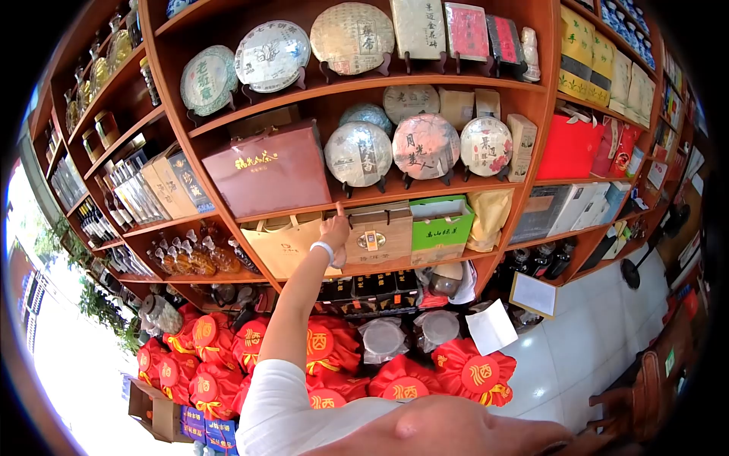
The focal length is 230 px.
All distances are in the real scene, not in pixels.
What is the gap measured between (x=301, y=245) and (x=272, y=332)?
1.447 ft

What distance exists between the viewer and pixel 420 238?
77.9 centimetres

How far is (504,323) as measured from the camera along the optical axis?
89.5 centimetres

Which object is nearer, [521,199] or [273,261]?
[521,199]

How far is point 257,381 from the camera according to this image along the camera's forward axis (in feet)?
0.75

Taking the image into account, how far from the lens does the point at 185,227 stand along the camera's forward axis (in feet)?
3.06

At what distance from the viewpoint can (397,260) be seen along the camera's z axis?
33.56 inches

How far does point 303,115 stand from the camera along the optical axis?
608 mm

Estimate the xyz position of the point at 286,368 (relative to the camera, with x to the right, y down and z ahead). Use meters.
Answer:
(-0.100, 0.184, 0.254)

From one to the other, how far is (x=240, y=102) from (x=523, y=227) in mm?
1033

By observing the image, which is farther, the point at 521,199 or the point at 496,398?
the point at 496,398

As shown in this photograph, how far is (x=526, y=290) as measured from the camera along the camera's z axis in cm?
103.4

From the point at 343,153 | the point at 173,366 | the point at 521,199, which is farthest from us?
the point at 173,366

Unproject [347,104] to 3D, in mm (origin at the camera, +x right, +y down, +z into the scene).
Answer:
(-56, -437, 743)

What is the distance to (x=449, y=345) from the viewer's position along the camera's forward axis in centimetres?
96.8

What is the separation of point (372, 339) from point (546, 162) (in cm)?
104.5

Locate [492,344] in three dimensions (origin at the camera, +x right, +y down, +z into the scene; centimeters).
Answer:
(62.3, 56.2, 89.2)

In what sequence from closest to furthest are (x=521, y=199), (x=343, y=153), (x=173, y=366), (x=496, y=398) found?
(x=343, y=153) → (x=521, y=199) → (x=496, y=398) → (x=173, y=366)

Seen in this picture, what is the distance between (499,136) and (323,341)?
3.598ft

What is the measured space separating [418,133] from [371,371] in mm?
1088

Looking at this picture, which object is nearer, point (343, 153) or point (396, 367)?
point (343, 153)

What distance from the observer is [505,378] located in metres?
0.76

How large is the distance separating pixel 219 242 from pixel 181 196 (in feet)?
1.60
